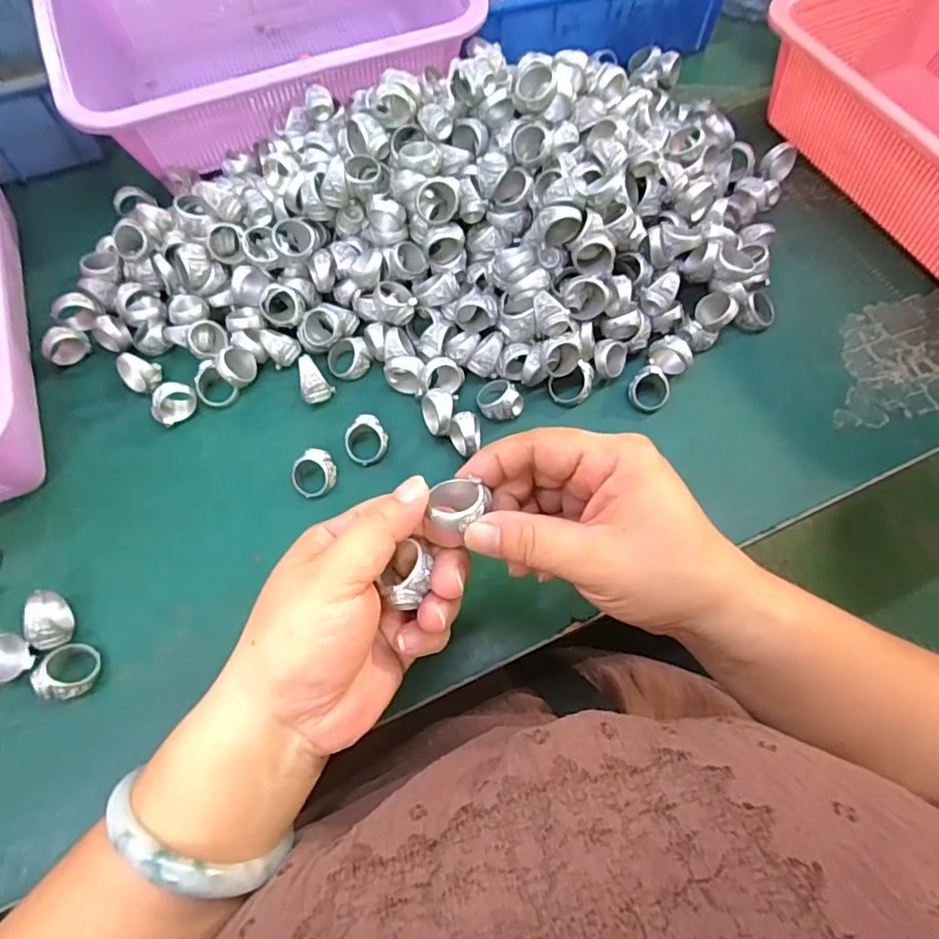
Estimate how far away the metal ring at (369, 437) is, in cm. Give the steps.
Edges: (366, 414), (366, 467)
Real span ≈ 3.2 cm
Span in pixels = 467 - 414 = 53 px
Focal length ≈ 580 px
Depth = focal length · real span / span in pixels = 580 · 3.2 / 53 = 35.0 cm
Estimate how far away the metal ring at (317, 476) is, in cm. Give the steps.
Edges: (314, 447), (314, 499)
Real span ≈ 3.0 cm
Span in pixels = 499 - 447 = 52 px
Depth = focal length · real span / span in pixels = 580 · 3.0 / 52 = 33.5 cm
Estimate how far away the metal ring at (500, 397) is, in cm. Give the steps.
Edges: (476, 400), (523, 400)
Real span ≈ 3.0 cm
Span in pixels = 523 - 476 = 47 px
Depth = focal length · real span / span in pixels = 580 · 3.0 / 47 = 37.0 cm
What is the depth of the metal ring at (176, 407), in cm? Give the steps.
Edges: (150, 404), (197, 404)
Real span ≈ 2.9 cm
Span in pixels = 197 - 150 = 47 px
Depth = focal length · real span / span in pixels = 580 · 2.9 / 47 = 35.8 cm
